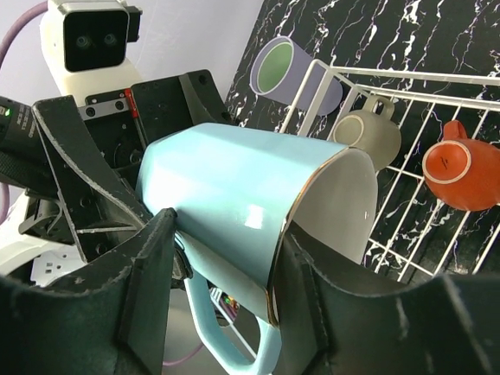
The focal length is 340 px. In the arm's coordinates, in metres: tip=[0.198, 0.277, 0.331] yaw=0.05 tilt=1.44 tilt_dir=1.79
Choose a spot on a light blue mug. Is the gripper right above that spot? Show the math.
Light blue mug: pixel (237, 184)
Spot straight below the gripper: (494, 283)
Error right in the image: about 0.024 m (measured in the arm's xy plane; from this camera angle, the point appears left of the landing spot)
Error up in the image: about 0.003 m
Image right, in the arm's axes = (cos(yaw), sin(yaw)) = (cos(0.05), sin(0.05)) = (0.999, 0.050)
Image up, in the arm's axes = (-sin(yaw), cos(yaw)) = (-0.050, 0.999)
Move = error right * image right + error up * image up = 0.024 * (0.999, 0.050) + 0.003 * (-0.050, 0.999) = (0.024, 0.004) m
Goal = tip + move = (0.198, 0.277) + (0.024, 0.004) = (0.222, 0.281) m
Distance to move = sqrt(0.024^2 + 0.004^2) = 0.024 m
Lined up (within 0.02 m)? 0.024 >= 0.02, so no
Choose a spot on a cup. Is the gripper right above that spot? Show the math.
Cup: pixel (368, 130)
Spot straight below the gripper: (494, 283)
Error right in the image: about -0.033 m
Error up in the image: about 0.152 m
Image right, in the arm's axes = (cos(yaw), sin(yaw)) = (cos(0.05), sin(0.05)) = (0.999, 0.050)
Image up, in the arm's axes = (-sin(yaw), cos(yaw)) = (-0.050, 0.999)
Move = error right * image right + error up * image up = -0.033 * (0.999, 0.050) + 0.152 * (-0.050, 0.999) = (-0.041, 0.150) m
Goal = tip + move = (0.198, 0.277) + (-0.041, 0.150) = (0.157, 0.427) m
Distance to move = sqrt((-0.041)^2 + 0.150^2) = 0.156 m
Lined up (within 0.02 m)? 0.156 >= 0.02, so no
